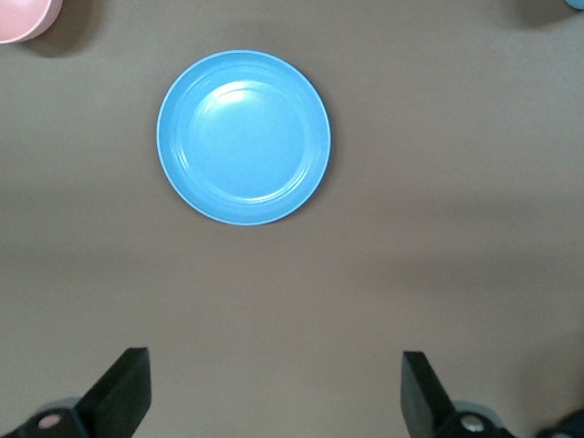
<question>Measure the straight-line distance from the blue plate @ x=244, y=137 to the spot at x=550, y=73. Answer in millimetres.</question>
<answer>approximately 361 mm</answer>
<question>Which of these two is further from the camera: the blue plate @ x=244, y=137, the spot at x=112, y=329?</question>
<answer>the spot at x=112, y=329</answer>
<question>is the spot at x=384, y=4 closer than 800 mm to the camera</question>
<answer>yep</answer>
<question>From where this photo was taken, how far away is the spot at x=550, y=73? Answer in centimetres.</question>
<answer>approximately 47.3 cm</answer>
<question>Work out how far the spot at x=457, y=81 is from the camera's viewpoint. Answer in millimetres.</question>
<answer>approximately 481 mm</answer>
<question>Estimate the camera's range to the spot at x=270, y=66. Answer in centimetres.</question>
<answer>approximately 47.6 cm</answer>
